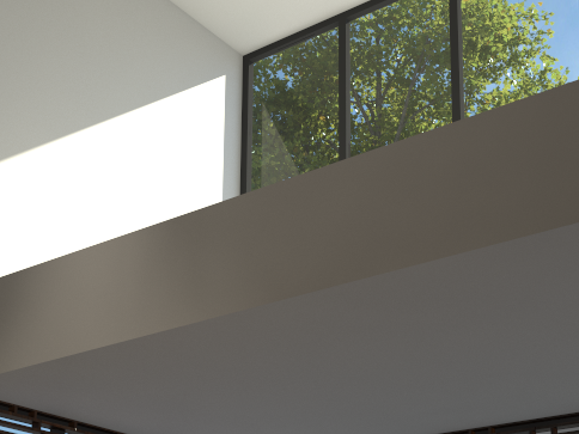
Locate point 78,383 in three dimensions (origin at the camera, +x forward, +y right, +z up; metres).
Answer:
(5.06, -1.04, -0.81)

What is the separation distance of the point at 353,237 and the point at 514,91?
3034 millimetres

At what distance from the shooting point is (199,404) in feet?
17.7

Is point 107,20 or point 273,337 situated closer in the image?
point 273,337

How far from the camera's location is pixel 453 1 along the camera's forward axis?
23.3 feet

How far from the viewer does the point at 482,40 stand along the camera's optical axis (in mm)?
6878

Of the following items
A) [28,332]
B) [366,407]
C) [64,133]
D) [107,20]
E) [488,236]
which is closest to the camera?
[488,236]

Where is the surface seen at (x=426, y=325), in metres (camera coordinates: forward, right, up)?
(4.23, 0.56, -0.44)

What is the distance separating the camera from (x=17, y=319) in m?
4.98

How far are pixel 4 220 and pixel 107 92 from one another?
131cm

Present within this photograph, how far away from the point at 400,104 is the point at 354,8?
0.90m

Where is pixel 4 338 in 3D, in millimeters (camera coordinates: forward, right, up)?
(4992, -1360, -583)

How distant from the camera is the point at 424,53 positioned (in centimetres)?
714

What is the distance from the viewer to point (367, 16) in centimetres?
757

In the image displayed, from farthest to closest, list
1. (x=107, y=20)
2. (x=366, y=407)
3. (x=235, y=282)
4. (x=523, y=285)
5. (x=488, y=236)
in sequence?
(x=107, y=20)
(x=366, y=407)
(x=235, y=282)
(x=523, y=285)
(x=488, y=236)

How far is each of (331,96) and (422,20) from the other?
0.79m

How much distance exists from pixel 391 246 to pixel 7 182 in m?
2.95

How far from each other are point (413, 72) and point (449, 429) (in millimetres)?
2502

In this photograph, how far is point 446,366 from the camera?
186 inches

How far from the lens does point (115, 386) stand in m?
5.10

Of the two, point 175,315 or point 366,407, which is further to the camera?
point 366,407

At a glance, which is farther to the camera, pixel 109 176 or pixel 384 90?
pixel 384 90

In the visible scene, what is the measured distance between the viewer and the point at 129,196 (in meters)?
6.76
